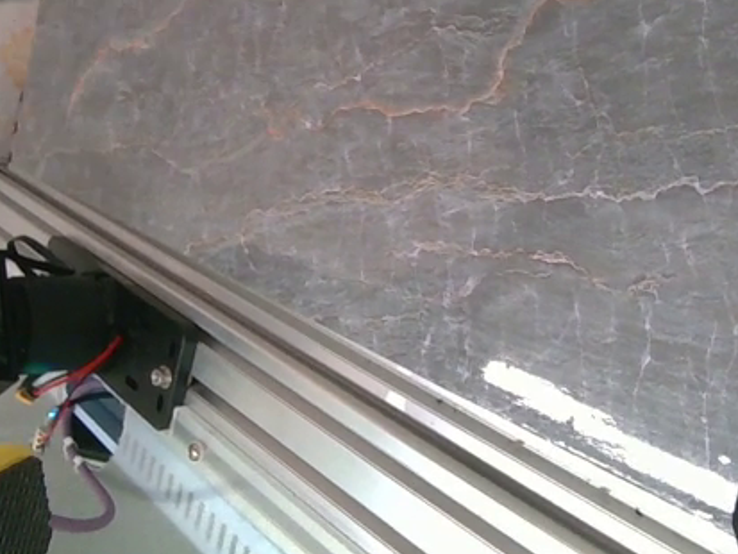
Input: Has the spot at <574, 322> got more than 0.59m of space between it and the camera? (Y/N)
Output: N
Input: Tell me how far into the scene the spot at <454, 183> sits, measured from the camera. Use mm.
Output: 299mm
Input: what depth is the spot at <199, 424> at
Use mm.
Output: 422mm
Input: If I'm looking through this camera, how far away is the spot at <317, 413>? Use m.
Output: 0.361m
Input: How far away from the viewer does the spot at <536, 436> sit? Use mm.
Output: 275mm
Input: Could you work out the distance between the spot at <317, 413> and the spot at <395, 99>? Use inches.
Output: 6.3in
